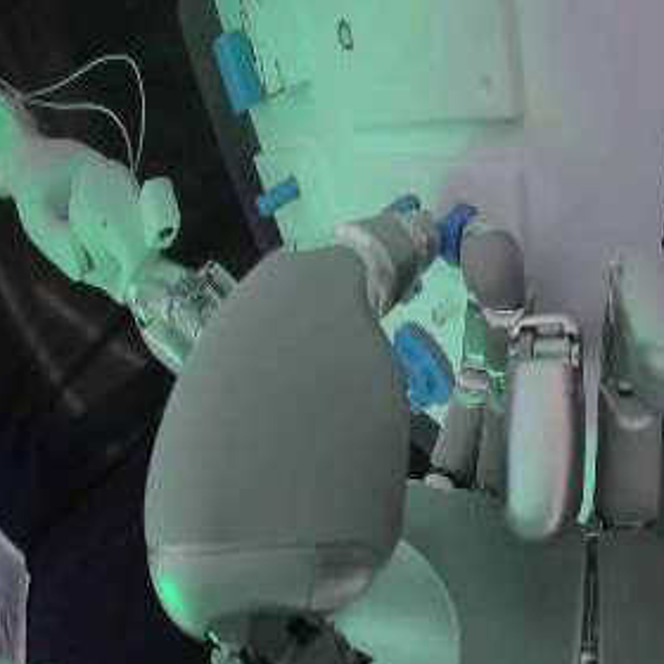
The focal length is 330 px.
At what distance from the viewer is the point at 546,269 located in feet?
0.35

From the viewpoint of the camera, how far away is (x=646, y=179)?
0.06m

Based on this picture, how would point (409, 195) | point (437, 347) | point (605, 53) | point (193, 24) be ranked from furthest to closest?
1. point (193, 24)
2. point (437, 347)
3. point (409, 195)
4. point (605, 53)

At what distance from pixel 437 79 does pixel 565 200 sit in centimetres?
6.1

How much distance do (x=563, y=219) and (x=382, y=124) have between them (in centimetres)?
9.3

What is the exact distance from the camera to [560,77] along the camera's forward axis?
0.226ft

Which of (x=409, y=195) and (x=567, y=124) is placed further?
(x=409, y=195)

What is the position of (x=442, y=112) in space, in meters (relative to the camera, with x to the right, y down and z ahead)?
(0.040, -0.069, 0.109)

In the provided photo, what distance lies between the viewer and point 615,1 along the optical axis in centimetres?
4.4

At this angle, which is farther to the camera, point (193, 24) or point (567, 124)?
point (193, 24)

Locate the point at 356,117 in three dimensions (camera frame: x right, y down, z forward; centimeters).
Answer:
(1.0, -9.1, 15.8)

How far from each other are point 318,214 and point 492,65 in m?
0.20

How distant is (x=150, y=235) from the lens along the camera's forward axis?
31.3cm

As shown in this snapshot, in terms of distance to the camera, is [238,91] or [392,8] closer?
[392,8]

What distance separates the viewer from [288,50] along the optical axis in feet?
0.58

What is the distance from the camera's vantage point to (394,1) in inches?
3.92

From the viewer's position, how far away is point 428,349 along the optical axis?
20.9 centimetres

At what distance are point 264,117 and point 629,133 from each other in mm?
301

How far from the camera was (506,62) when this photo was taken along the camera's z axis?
7.7cm

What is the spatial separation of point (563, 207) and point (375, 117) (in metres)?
0.10

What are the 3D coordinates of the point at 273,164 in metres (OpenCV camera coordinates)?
(-0.062, -0.131, 0.310)

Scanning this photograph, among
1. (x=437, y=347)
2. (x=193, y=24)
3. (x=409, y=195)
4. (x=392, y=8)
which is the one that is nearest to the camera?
(x=392, y=8)

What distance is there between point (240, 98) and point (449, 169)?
0.696 ft
